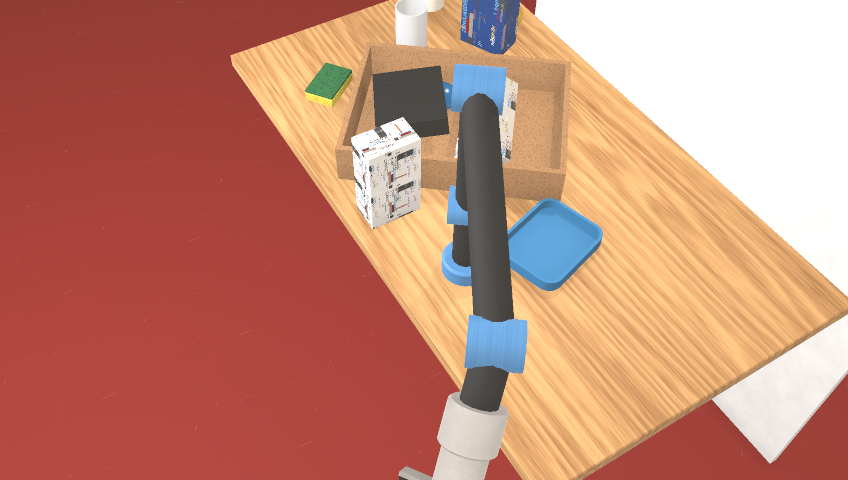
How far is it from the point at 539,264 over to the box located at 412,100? That's roughly 0.4 metres.
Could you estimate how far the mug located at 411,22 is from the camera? 1.6 metres, roughly.
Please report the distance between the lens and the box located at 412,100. It's about 1.5 metres away.
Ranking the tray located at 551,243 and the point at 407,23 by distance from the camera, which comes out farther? That would be the point at 407,23.
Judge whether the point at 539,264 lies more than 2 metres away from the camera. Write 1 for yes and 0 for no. 0
